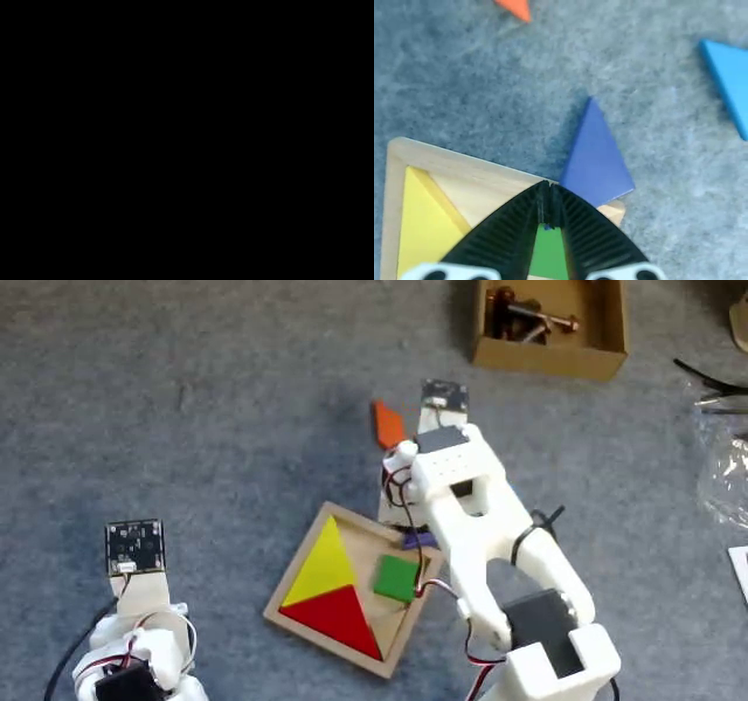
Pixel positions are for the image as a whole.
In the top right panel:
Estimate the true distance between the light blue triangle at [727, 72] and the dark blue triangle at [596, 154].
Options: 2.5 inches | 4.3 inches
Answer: 2.5 inches
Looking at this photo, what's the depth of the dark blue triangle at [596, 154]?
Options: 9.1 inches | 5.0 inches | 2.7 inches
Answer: 5.0 inches
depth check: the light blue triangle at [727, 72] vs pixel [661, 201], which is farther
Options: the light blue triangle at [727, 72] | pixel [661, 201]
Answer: pixel [661, 201]
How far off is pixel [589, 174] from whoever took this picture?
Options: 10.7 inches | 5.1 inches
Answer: 5.1 inches
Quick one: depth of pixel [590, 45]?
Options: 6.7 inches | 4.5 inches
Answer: 4.5 inches
